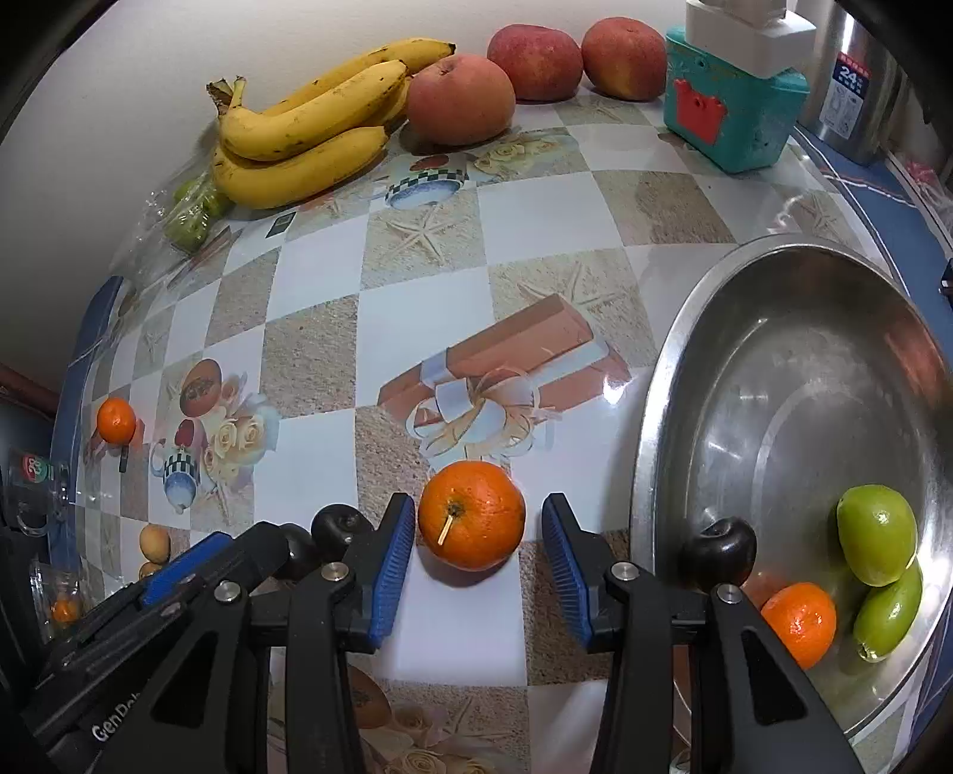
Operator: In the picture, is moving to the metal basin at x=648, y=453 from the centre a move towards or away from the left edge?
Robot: Away from
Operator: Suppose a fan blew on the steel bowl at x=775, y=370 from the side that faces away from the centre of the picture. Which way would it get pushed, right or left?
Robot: Left
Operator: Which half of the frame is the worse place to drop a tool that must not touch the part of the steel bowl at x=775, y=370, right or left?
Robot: Right
